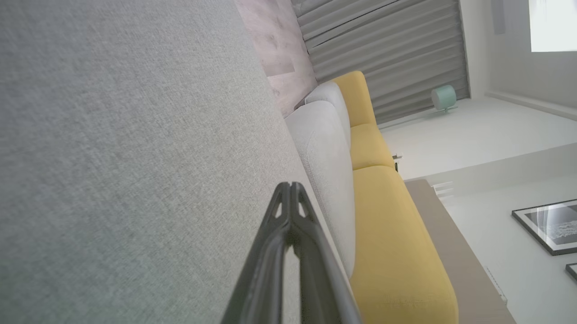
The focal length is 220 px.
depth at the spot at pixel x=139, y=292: 4.6 in.
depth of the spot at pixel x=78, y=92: 4.4 in.
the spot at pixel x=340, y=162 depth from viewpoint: 38.9 in.
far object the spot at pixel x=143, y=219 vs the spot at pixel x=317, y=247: The spot at pixel x=143, y=219.
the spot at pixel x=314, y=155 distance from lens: 26.7 in.
